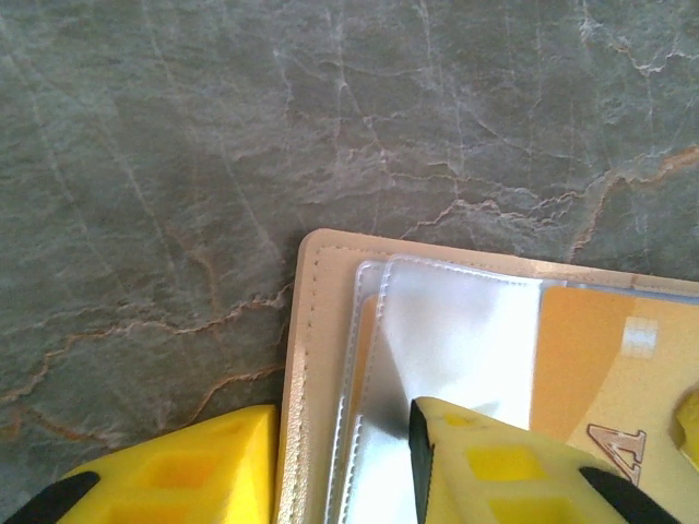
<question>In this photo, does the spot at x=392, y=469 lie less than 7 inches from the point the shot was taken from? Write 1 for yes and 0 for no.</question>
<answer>1</answer>
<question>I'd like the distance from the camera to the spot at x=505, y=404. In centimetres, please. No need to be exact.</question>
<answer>11 centimetres.</answer>
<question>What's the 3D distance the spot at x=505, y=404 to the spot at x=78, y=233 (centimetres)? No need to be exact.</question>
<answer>10 centimetres.</answer>
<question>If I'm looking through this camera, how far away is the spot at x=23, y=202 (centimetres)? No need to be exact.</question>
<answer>7 centimetres.</answer>
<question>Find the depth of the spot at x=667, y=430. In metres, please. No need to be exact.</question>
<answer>0.11 metres.</answer>
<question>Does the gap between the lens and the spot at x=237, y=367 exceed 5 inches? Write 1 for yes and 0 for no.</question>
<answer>0</answer>
